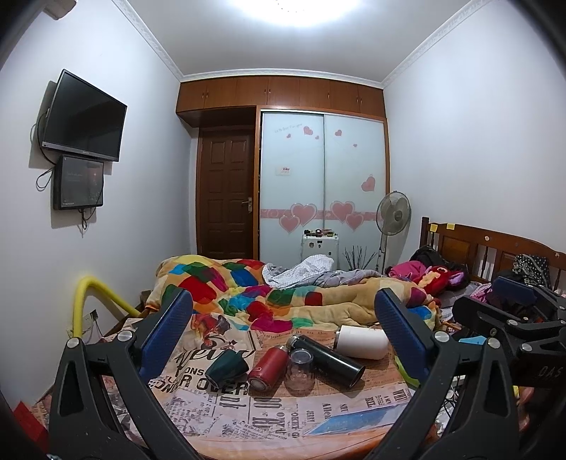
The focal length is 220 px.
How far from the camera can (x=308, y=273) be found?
3.886 ft

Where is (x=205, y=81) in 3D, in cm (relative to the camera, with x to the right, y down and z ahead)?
(-94.6, -178.6, 208.5)

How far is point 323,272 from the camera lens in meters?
1.093

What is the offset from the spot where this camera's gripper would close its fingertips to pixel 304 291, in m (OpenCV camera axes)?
(0.105, 0.269, 0.890)

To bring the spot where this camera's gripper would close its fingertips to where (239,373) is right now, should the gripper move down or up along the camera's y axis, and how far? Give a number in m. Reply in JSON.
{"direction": "down", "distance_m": 0.294}

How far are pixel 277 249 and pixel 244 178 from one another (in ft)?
3.671

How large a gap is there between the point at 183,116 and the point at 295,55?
5.013ft

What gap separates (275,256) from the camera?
7.924ft

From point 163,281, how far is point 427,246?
1765mm

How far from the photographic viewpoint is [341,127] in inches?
88.87

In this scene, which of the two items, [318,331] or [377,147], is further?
[377,147]

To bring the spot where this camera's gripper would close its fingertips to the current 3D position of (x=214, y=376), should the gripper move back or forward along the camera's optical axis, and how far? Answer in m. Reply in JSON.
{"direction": "forward", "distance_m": 0.244}

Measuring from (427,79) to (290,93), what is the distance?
59.34 inches

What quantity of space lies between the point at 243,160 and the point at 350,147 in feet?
4.652

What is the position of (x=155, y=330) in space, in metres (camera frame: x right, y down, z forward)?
(-0.058, 0.046, 0.078)

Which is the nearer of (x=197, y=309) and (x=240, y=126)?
(x=197, y=309)

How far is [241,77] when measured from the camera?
82.78 inches

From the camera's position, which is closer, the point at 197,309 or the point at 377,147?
the point at 197,309

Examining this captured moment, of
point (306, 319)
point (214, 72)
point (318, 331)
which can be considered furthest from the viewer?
point (214, 72)

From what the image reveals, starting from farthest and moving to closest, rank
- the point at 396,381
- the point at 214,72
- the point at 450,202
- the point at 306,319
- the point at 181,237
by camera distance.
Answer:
the point at 181,237, the point at 214,72, the point at 450,202, the point at 306,319, the point at 396,381

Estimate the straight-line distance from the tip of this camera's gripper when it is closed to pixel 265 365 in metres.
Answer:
0.384

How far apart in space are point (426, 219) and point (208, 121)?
2.804 metres

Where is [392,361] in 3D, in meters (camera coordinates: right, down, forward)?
(0.288, 0.351, 0.441)

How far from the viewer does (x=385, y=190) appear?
235.4 cm

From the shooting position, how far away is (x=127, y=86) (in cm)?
111.6

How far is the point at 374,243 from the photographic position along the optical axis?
7.882 feet

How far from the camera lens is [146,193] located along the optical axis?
1741 millimetres
